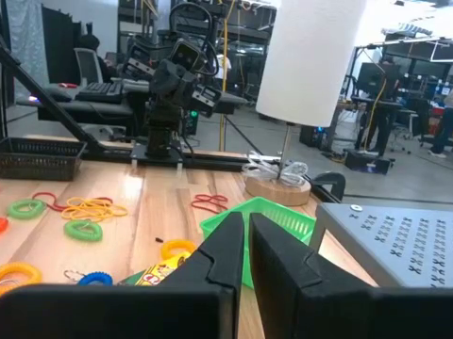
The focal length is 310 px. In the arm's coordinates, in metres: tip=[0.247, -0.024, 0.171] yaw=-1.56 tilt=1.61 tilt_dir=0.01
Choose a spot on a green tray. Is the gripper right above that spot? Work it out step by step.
Green tray: at (293, 220)
Going straight down, the gripper lands: below the picture
Error right in the picture ≈ 0.122 m
Error up in the picture ≈ 0.321 m
Picture right, in the arm's axes = (cos(yaw), sin(yaw)) = (cos(-1.56), sin(-1.56)) = (0.011, -1.000)
Picture up, in the arm's axes = (-sin(yaw), cos(yaw)) = (1.000, 0.011)
Move = error right · picture right + error up · picture up = 0.122 · (0.011, -1.000) + 0.321 · (1.000, 0.011) = (0.322, -0.118) m
New position = tip + move = (0.247, -0.024) + (0.322, -0.118) = (0.569, -0.142) m
Length of the move = √(0.322² + (-0.118)²) = 0.343 m
Lined up (within 0.02 m)? 0.343 ≥ 0.02, so no
